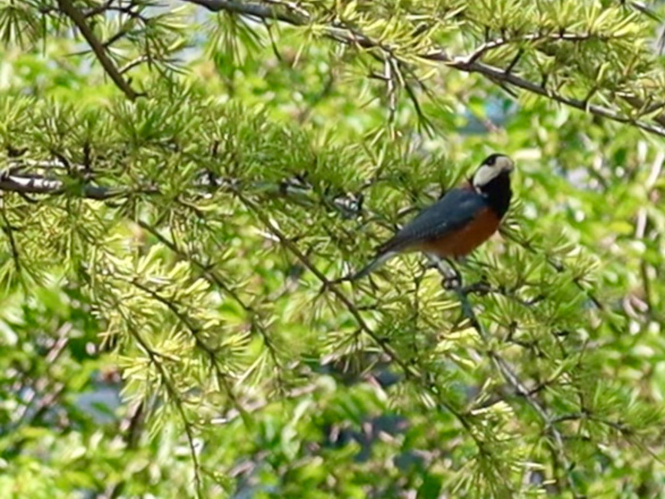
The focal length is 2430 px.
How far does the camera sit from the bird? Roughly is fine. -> 157 cm
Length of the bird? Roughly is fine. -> 13 cm
